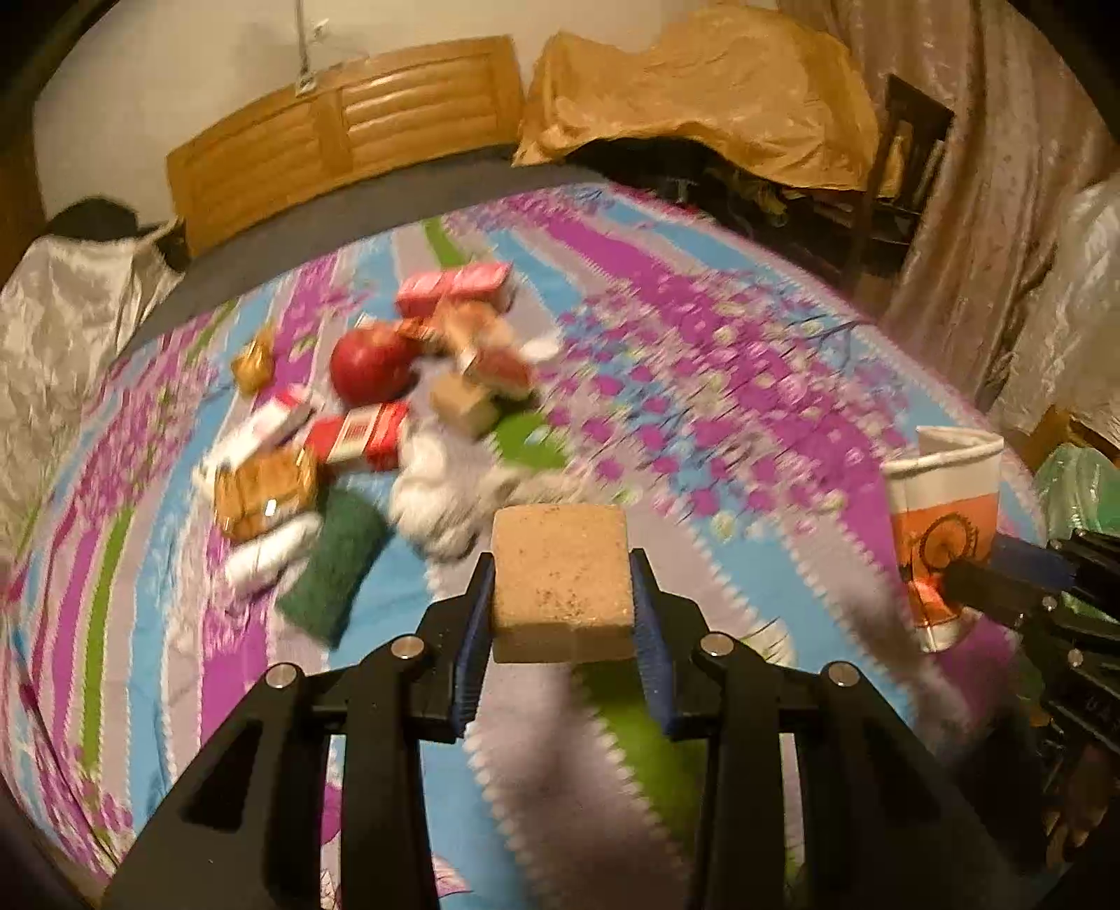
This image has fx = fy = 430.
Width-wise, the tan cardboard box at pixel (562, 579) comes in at 1.4 inches.
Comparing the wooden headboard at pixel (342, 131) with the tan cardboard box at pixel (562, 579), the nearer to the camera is the tan cardboard box.
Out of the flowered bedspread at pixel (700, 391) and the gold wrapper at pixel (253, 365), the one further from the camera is the gold wrapper.
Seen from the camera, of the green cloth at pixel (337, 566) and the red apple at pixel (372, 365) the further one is the red apple.
